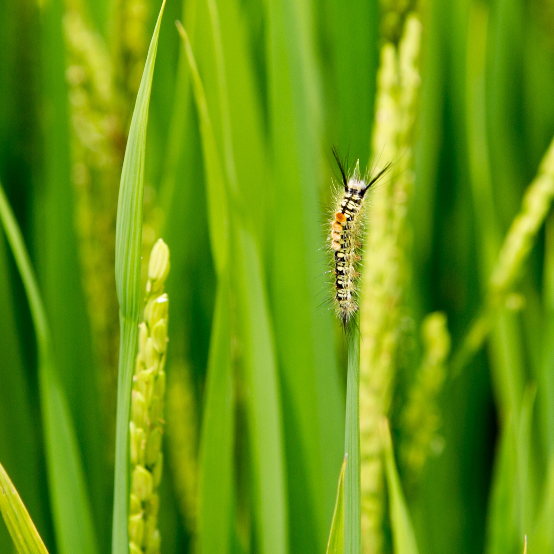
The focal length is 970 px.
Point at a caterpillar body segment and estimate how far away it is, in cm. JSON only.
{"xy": [347, 237], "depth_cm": 17.1}
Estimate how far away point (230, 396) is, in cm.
15.2
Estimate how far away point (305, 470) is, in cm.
15.9
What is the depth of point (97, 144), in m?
0.19
